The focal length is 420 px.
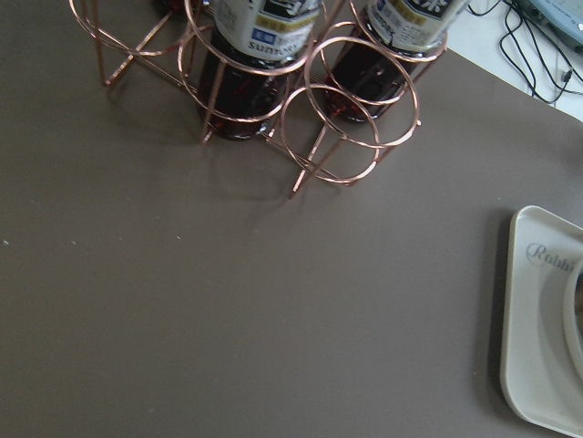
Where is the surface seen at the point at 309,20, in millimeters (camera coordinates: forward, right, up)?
(252, 10, 119)

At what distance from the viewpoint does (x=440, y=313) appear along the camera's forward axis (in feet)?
1.290

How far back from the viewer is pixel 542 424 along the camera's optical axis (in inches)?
15.03

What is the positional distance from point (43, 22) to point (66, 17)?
0.75 inches

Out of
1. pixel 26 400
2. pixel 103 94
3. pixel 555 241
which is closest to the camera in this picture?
pixel 26 400

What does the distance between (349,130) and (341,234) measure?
0.359 feet

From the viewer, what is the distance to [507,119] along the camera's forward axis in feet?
1.663

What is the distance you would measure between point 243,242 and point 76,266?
124mm

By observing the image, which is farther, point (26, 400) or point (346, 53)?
point (346, 53)

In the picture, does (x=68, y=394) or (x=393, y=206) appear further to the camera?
(x=393, y=206)

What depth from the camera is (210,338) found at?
318mm

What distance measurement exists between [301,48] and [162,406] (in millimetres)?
265

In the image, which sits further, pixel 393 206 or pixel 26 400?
pixel 393 206

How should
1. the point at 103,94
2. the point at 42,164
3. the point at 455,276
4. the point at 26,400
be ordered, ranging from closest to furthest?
1. the point at 26,400
2. the point at 42,164
3. the point at 103,94
4. the point at 455,276

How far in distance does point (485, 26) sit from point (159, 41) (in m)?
0.597

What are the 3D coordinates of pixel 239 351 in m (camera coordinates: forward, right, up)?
(0.322, -0.040, -0.099)

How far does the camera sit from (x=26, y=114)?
1.053 ft

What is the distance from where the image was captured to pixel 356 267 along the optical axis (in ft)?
1.240

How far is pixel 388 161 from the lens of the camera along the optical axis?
426 millimetres

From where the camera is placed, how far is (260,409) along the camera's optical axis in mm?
315

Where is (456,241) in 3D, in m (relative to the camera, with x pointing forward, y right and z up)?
(0.425, 0.165, -0.020)

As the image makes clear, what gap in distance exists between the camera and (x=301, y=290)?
35.4cm
